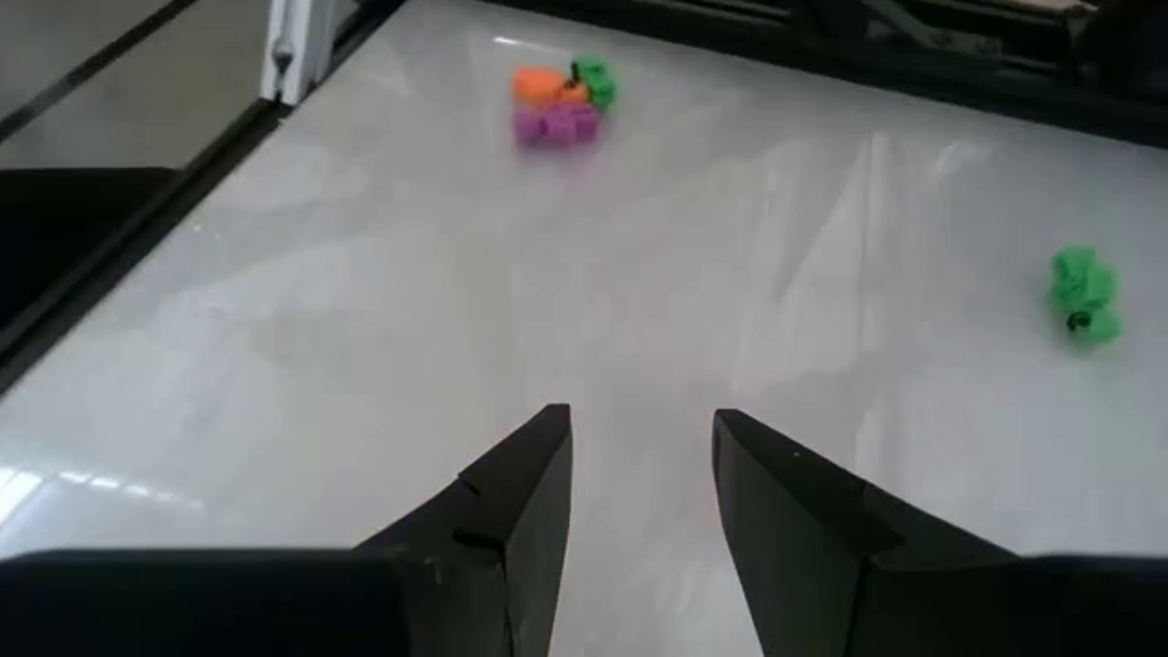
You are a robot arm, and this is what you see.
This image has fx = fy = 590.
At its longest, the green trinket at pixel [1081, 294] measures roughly 3.6 cm.
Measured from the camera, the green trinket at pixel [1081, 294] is 20.4 cm away.
